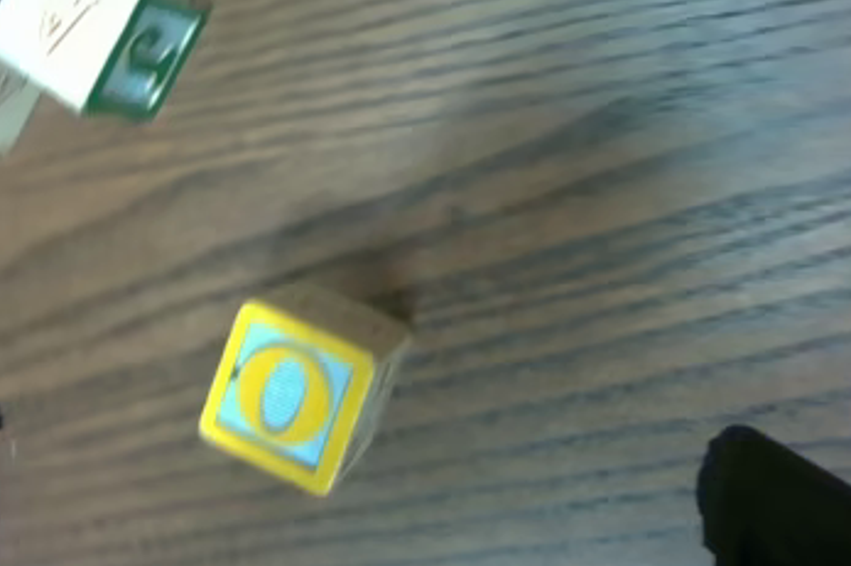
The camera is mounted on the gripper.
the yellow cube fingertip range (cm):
5.7
